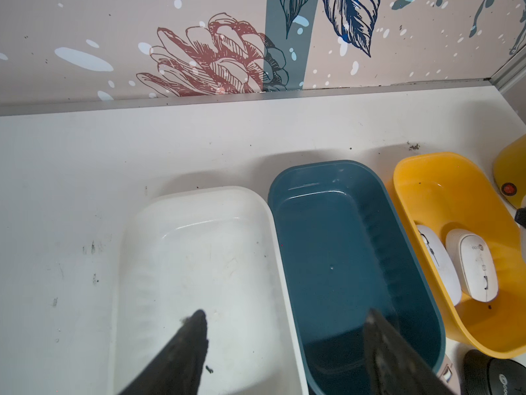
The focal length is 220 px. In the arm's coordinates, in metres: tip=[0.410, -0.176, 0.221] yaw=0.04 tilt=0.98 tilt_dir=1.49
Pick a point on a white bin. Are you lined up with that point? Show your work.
White bin: at (191, 246)
Going straight down, the gripper lands at: (254, 320)
Offset right in the image ≈ -0.087 m
Offset up in the image ≈ 0.081 m
Image right, in the arm's axes = (cos(yaw), sin(yaw)) = (cos(0.04), sin(0.04)) = (0.999, 0.040)
Image up, in the arm's axes = (-sin(yaw), cos(yaw)) = (-0.040, 0.999)
Move = offset right × image right + offset up × image up = -0.087 × (0.999, 0.040) + 0.081 × (-0.040, 0.999) = (-0.090, 0.077) m
New position = tip + move = (0.410, -0.176) + (-0.090, 0.077) = (0.320, -0.099) m
Length of the move = √((-0.090)² + 0.077²) = 0.118 m
Lined up (within 0.02 m)? 0.118 ≥ 0.02, so no
